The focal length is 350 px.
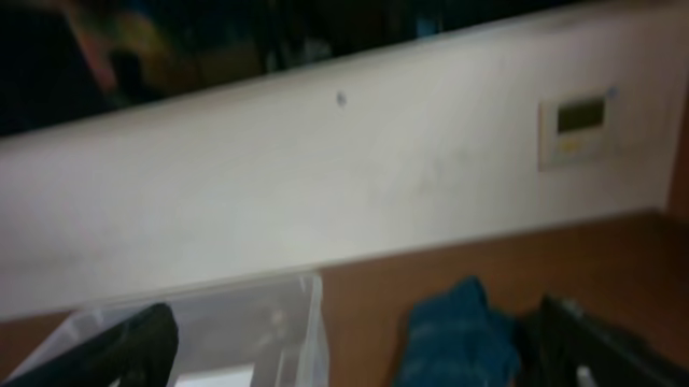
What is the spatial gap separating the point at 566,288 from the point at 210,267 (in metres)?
0.666

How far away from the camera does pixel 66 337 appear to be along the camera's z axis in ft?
1.633

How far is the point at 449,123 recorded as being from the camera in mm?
620

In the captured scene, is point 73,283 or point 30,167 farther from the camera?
point 73,283

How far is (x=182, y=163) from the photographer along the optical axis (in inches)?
25.84

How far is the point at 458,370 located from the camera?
1.295 ft

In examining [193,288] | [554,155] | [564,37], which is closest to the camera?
[564,37]

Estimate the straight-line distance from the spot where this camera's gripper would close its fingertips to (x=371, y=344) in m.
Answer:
0.469

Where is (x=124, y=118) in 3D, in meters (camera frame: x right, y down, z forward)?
(-0.391, -0.132, 0.624)

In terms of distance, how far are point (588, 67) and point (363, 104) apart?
1.249 feet

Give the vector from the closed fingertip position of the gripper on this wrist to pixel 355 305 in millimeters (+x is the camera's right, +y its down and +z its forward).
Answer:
(25, 161, 506)

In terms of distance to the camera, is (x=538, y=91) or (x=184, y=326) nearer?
(x=184, y=326)

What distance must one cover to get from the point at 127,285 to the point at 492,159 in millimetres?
812

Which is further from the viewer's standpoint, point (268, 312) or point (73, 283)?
point (73, 283)

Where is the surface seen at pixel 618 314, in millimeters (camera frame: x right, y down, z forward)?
(382, 169, 477)

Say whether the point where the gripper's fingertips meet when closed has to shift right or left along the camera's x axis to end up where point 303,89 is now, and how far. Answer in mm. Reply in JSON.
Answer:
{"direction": "left", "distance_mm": 66}

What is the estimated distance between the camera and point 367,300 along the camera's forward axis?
0.609 m

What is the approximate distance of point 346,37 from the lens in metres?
0.576

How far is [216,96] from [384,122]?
29.7 centimetres

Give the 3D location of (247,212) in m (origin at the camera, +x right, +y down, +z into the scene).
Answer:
(-0.187, 0.040, 0.695)

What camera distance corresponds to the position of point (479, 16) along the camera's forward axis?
21.99 inches

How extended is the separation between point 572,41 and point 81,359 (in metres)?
0.712

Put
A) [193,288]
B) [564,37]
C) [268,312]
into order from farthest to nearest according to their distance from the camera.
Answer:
1. [193,288]
2. [564,37]
3. [268,312]

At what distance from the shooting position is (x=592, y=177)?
0.656 metres

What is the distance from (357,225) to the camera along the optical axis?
0.702 metres

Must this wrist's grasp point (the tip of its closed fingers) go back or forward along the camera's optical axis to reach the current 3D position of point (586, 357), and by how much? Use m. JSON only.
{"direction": "back", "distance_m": 0.021}

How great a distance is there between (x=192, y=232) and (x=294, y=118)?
1.058ft
